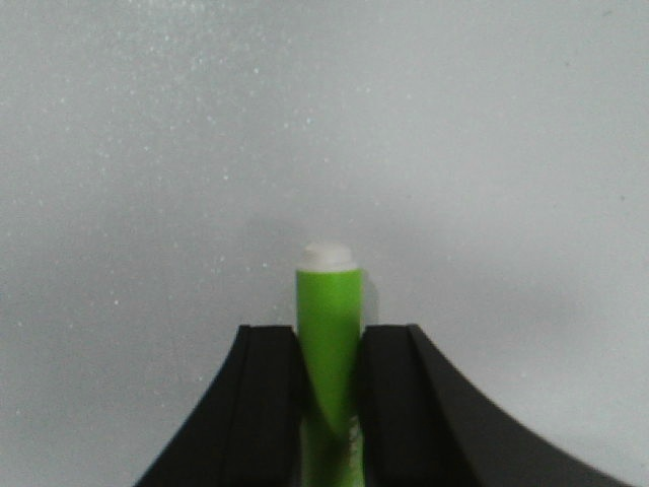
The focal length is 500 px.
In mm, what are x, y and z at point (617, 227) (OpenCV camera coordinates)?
(68, -1, 116)

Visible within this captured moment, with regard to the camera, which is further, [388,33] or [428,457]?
[388,33]

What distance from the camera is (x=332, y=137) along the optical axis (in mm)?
116

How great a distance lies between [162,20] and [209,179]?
0.122 feet

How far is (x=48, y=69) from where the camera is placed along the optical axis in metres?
0.116

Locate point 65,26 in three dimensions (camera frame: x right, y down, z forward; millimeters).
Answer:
(-59, -47, 115)

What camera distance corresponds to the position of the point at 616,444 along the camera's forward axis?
119mm

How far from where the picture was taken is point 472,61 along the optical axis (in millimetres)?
115

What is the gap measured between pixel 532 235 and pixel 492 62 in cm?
4.1

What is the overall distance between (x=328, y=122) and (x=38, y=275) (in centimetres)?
7.7

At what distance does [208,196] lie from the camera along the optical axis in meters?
0.117

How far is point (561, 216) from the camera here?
11.6cm

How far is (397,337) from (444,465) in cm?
3.2

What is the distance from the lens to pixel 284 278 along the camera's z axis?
11.8cm

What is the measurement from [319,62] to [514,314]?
74 mm

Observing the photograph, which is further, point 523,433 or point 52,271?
point 52,271

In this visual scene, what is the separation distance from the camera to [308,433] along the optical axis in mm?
107

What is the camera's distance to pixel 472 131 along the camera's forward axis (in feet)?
0.379

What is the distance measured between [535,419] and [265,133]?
93mm

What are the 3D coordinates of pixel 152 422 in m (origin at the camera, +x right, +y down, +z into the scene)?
(-0.040, 0.045, 0.120)

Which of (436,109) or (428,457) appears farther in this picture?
(436,109)
